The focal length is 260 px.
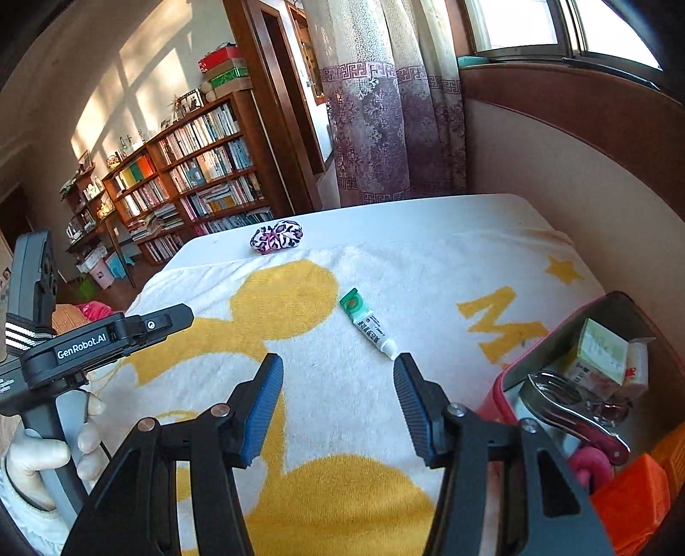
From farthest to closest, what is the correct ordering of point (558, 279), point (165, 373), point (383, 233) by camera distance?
point (383, 233), point (165, 373), point (558, 279)

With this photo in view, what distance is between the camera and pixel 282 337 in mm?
280

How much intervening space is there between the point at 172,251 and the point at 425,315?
2388mm

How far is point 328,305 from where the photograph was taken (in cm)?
30.0

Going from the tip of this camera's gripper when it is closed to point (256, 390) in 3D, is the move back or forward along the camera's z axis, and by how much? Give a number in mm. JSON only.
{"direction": "back", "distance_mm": 42}

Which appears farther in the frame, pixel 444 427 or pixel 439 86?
pixel 439 86

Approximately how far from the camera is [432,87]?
0.592 m

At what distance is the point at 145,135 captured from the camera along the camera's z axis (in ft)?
4.615

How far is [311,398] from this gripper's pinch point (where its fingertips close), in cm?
10.7

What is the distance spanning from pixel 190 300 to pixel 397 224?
1.161 feet

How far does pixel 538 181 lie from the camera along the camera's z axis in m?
0.372

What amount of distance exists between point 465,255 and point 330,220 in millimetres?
254

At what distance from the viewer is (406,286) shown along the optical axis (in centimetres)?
29.1

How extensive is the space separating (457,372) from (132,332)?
0.242 metres

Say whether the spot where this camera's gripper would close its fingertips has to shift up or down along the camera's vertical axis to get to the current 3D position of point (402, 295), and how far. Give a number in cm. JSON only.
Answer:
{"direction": "up", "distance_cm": 3.3}

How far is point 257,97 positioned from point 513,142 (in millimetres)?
1498

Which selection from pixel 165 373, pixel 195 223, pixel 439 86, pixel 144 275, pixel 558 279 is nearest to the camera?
pixel 558 279

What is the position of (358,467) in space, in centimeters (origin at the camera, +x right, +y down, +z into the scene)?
(1.6, 12.8, 16.1)

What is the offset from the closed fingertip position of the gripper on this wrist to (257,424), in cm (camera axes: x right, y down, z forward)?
(-2.7, 0.7, -5.3)

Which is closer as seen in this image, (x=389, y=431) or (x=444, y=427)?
(x=444, y=427)

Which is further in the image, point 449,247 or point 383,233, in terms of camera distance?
point 383,233

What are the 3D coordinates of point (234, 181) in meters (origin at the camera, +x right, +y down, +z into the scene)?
(-0.677, -0.742, 1.557)

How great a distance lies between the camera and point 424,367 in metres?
0.213

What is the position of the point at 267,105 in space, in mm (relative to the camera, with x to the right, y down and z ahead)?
(-425, -1167, 1304)

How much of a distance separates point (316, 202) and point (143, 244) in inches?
66.56

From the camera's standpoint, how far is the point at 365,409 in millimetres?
198

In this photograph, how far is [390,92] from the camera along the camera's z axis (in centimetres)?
55.7
